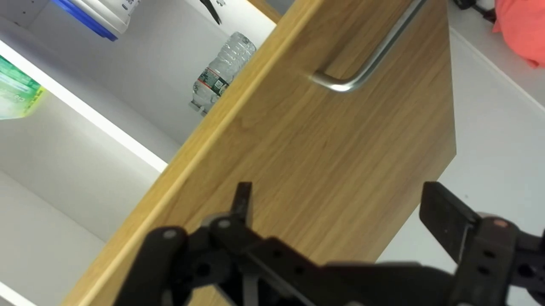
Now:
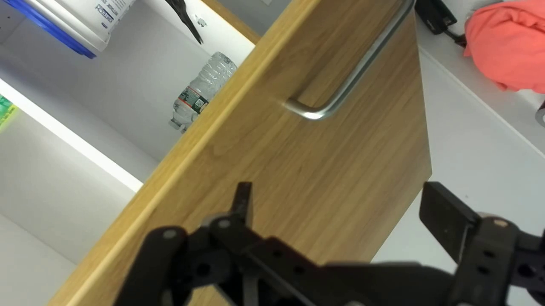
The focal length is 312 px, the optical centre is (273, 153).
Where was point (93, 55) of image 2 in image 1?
[115, 37]
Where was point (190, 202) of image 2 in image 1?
[219, 174]
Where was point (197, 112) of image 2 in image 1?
[217, 93]
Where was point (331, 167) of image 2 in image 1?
[355, 143]
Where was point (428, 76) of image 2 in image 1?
[454, 54]
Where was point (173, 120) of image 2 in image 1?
[193, 101]
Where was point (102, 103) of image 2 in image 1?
[124, 85]
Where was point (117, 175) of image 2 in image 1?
[141, 155]
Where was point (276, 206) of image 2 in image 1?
[300, 181]
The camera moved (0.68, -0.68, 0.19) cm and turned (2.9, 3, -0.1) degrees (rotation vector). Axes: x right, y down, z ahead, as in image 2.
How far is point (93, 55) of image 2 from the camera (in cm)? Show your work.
In image 1: (115, 37)
Lens distortion: small
Without the rotation = (115, 37) rotated by (-2.9, -3, 0.1) degrees = (97, 51)
Shift in x = 97 - 93 = 4 px, too small to triangulate
Estimated depth ~ 62.7 cm
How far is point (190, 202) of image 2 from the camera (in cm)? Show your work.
In image 1: (219, 174)
Lens distortion: small
Without the rotation = (219, 174) rotated by (-2.9, -3, 0.1) degrees = (202, 190)
Shift in x = 202 - 190 = 12 px
Pixels from centre = 202 - 273 = -71 px
Depth = (focal length * move right - pixels from centre * move ahead) / shift = (312 * 0.68 - (-71) * 0.19) / 12 = (212.16 - (-13.49)) / 12 = 225.65 / 12 = 18.8 cm
